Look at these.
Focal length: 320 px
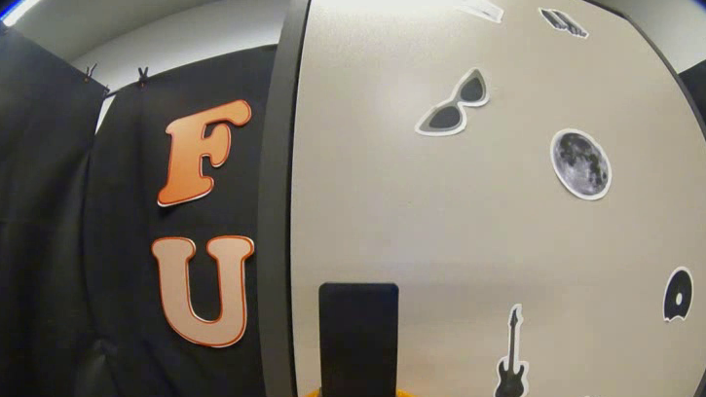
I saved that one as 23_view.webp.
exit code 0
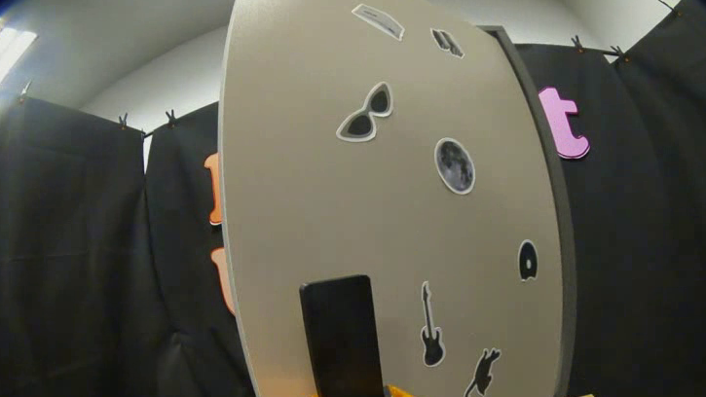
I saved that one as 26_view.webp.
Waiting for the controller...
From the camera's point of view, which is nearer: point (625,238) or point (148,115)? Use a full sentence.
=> Of point (625,238) and point (148,115), the lower depth value goes to point (625,238).
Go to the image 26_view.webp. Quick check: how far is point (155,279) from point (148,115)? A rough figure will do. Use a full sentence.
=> Between point (155,279) and point (148,115), the distance is 990 mm.
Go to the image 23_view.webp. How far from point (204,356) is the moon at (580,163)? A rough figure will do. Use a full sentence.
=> Measured in 3D, the distance from the moon at (580,163) to point (204,356) is 778 mm.
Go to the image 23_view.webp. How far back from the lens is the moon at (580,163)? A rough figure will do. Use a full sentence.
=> The distance from the camera to the moon at (580,163) is 144 mm.
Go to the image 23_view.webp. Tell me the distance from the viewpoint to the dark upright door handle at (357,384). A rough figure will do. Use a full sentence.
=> From the lens, the dark upright door handle at (357,384) is about 103 mm away.
